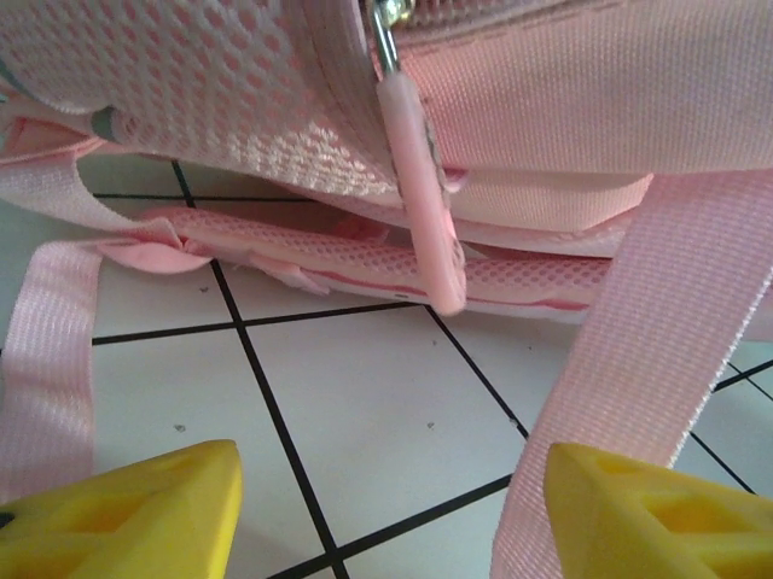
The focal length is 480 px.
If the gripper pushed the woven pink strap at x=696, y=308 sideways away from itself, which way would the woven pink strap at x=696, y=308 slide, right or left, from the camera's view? right
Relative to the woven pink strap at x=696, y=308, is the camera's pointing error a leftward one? yes
